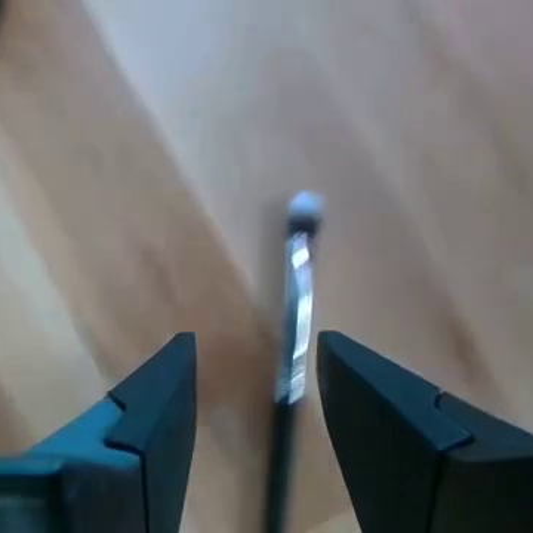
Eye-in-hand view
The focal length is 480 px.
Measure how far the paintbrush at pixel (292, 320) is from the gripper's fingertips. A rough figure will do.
roughly 2 centimetres
